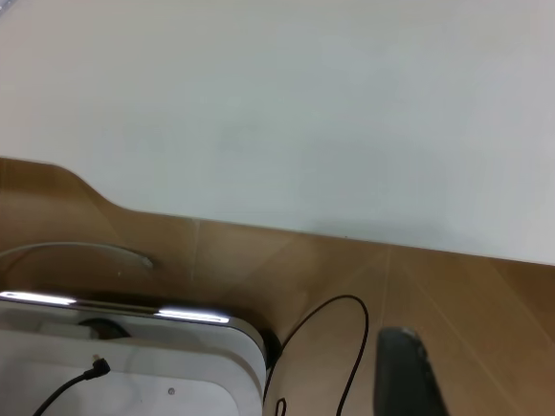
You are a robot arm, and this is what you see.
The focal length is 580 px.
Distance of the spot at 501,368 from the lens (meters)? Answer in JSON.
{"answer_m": 0.83}

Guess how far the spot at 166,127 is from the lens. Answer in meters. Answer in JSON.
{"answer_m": 0.41}

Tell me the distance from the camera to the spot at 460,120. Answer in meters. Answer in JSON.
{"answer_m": 0.42}

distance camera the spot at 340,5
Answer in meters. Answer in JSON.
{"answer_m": 0.41}

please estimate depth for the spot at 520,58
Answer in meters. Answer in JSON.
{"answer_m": 0.41}

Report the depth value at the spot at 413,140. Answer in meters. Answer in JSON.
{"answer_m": 0.42}

